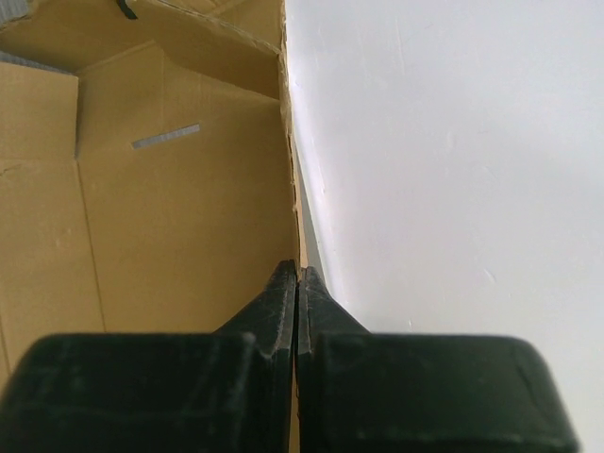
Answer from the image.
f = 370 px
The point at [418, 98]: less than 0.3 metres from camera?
No.
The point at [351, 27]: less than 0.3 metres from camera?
No.
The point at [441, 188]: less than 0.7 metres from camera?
Yes.
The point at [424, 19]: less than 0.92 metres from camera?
Yes.
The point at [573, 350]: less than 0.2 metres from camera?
No.
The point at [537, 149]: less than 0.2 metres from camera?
No.
